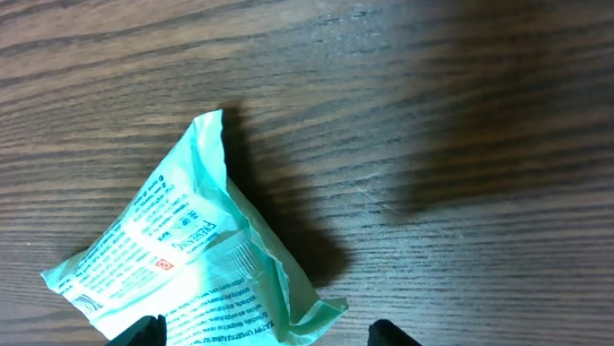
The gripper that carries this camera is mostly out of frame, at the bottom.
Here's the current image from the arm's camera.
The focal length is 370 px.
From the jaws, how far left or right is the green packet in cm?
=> 2.6 cm to the left, more or less.
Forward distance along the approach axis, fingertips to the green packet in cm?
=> 3.0 cm in the pointing direction.
